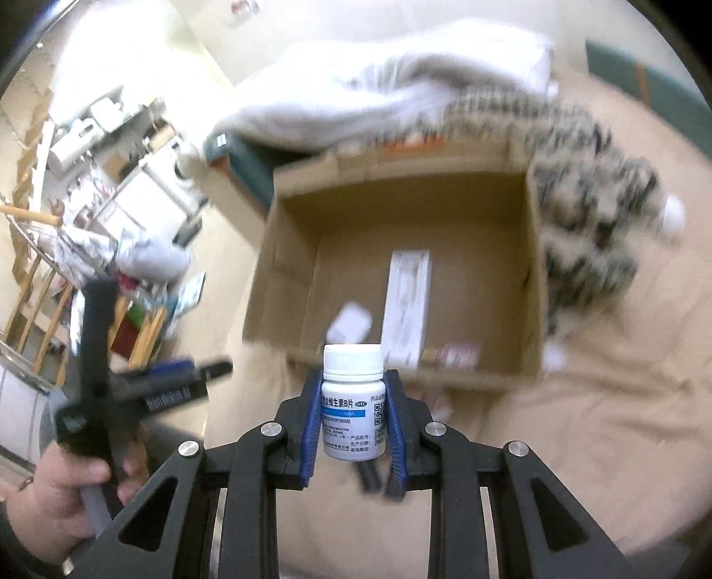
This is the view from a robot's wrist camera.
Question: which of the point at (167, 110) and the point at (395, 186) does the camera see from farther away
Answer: point at (167, 110)

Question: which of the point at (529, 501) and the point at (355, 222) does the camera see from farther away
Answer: point at (355, 222)

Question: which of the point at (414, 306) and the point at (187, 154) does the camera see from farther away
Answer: point at (187, 154)

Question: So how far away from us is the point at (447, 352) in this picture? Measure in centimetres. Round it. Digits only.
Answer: 27

